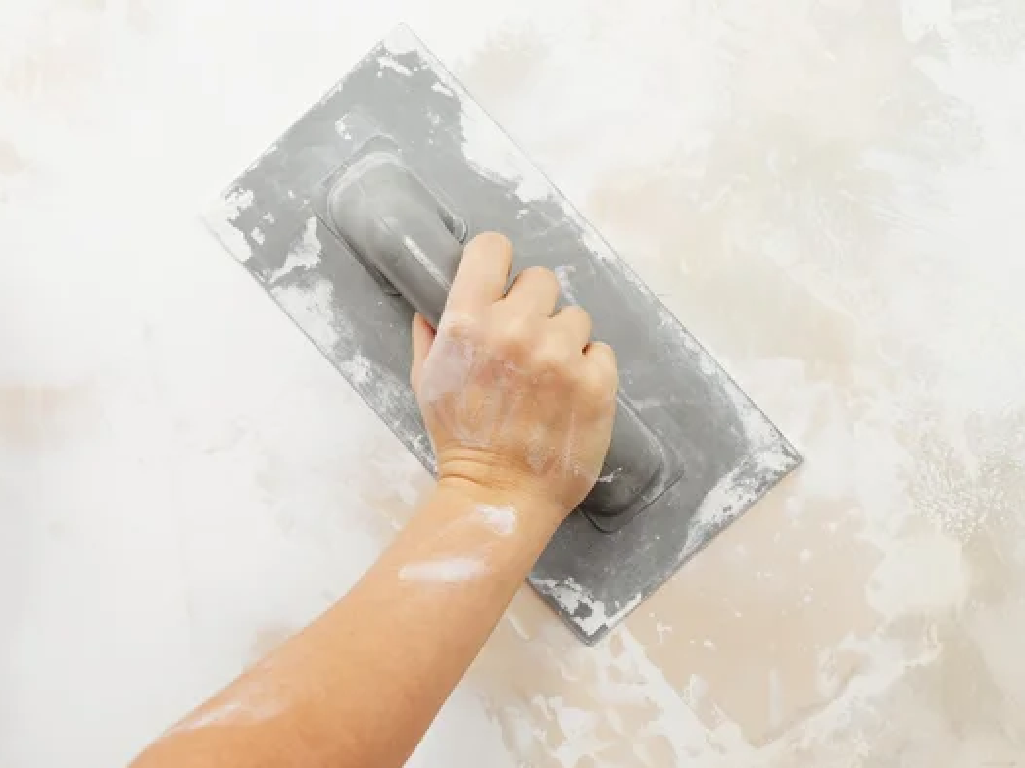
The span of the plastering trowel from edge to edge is 13.3 centimeters.
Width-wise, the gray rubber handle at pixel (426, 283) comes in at 3.7 centimeters.
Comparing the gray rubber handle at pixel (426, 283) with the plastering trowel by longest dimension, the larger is the plastering trowel.
